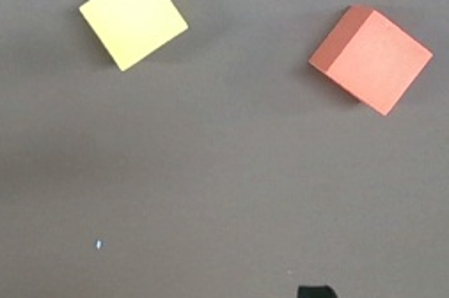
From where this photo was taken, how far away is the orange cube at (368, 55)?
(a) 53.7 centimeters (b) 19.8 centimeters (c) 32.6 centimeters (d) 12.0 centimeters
a
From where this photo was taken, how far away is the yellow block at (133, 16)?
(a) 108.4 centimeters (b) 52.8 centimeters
b
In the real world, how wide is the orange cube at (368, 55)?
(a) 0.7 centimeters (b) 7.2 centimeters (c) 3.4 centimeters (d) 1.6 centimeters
b
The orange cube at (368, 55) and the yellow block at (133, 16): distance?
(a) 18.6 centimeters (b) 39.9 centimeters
a
